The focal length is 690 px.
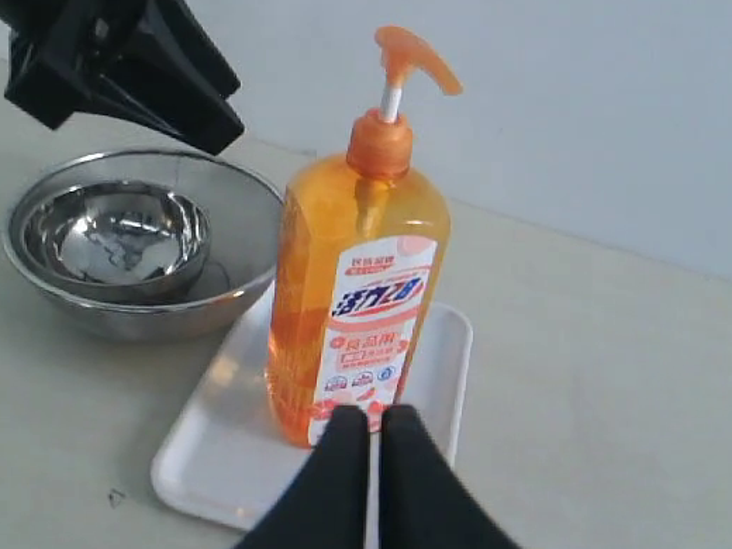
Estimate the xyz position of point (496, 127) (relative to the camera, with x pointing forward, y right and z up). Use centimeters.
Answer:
(74.8, 14.2, 16.0)

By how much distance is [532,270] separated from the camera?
72.6 centimetres

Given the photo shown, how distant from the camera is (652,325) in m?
0.683

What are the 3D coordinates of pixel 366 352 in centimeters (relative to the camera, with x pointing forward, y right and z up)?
(44.9, 0.1, -5.1)

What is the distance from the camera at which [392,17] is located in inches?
28.06

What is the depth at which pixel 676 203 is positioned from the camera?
73.7 cm

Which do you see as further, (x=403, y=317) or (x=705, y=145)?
(x=705, y=145)

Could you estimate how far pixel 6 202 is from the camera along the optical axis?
2.221 feet

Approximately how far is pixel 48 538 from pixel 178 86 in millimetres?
282

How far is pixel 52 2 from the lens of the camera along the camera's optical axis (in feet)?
1.015

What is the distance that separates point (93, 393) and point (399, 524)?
479 mm

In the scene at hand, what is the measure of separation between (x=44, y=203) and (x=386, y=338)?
316 mm

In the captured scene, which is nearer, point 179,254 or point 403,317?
point 403,317

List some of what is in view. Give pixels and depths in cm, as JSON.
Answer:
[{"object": "label", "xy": [368, 334], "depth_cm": 43.8}]

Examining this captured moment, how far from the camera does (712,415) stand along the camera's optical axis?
23.39 inches

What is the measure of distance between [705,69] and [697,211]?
0.157 metres

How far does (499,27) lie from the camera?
0.685 meters

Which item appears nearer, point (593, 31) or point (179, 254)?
point (179, 254)
